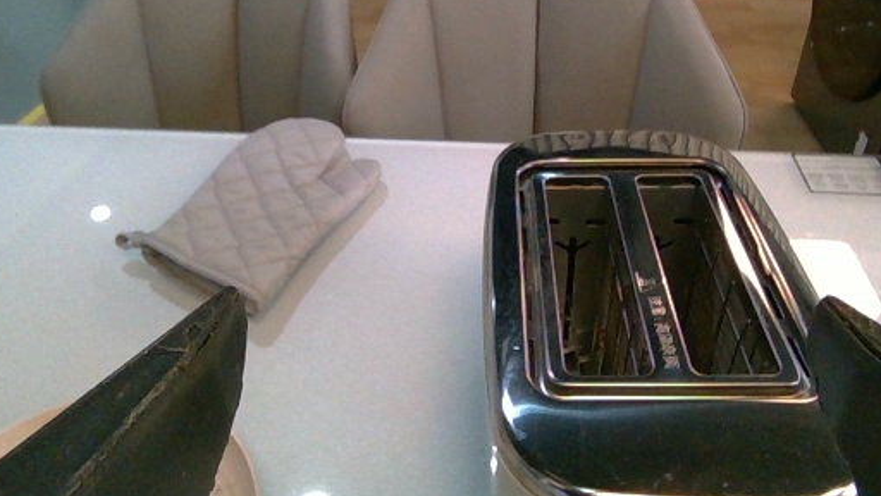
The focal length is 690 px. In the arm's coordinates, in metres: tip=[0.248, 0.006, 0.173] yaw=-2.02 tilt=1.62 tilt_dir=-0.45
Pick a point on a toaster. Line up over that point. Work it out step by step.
Toaster: at (663, 438)
Spot straight below the gripper: below the image
Error right in the image: about 0.061 m
Error up in the image: about 0.102 m
Image right, in the arm's axes = (cos(yaw), sin(yaw)) = (cos(-2.02), sin(-2.02)) = (-0.434, -0.901)
Image up, in the arm's axes = (-sin(yaw), cos(yaw)) = (0.901, -0.434)
Move = error right * image right + error up * image up = 0.061 * (-0.434, -0.901) + 0.102 * (0.901, -0.434) = (0.065, -0.099) m
Goal = tip + move = (0.248, 0.006) + (0.065, -0.099) = (0.313, -0.093) m
Distance to move = sqrt(0.065^2 + (-0.099)^2) = 0.118 m
Lined up before the move (within 0.02 m)? 0.118 >= 0.02, so no
